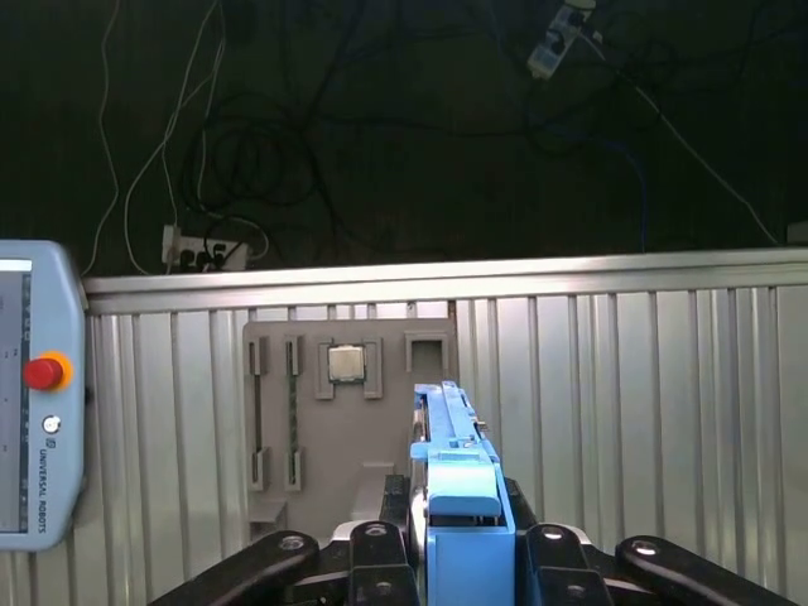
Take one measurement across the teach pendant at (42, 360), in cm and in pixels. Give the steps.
Real span ≈ 29.2 cm
Edge pixels: (42, 241), (42, 549)
Span in pixels = 549 - 241 = 308 px
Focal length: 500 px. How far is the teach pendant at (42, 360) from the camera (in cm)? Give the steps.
Depth = focal length * real span / span in pixels = 500 * 29.2 / 308 = 47.4 cm
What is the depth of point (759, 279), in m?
0.496
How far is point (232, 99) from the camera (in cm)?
133.0
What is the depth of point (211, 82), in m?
1.331
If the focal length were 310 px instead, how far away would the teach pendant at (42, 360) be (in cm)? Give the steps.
Depth = focal length * real span / span in pixels = 310 * 29.2 / 308 = 29.4 cm
